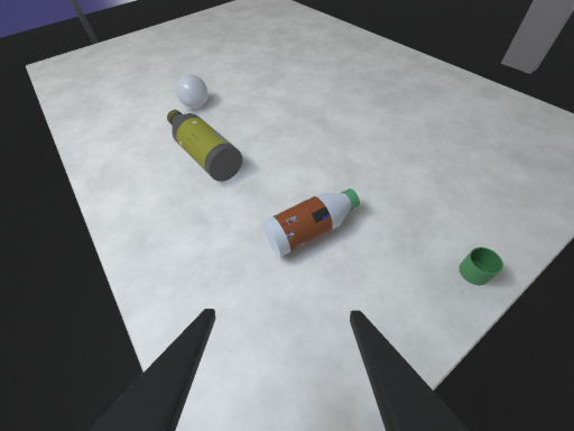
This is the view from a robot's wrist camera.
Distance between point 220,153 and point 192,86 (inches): 8.9
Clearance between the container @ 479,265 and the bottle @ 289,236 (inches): 5.8
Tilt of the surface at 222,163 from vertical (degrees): 0
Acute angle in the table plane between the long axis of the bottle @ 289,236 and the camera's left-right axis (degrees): 30
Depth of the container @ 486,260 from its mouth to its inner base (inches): 1.2
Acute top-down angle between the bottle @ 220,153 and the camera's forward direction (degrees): 36
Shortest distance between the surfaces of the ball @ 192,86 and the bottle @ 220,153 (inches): 1.7
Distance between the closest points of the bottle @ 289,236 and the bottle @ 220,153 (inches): 5.2
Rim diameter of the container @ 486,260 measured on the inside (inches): 1.3
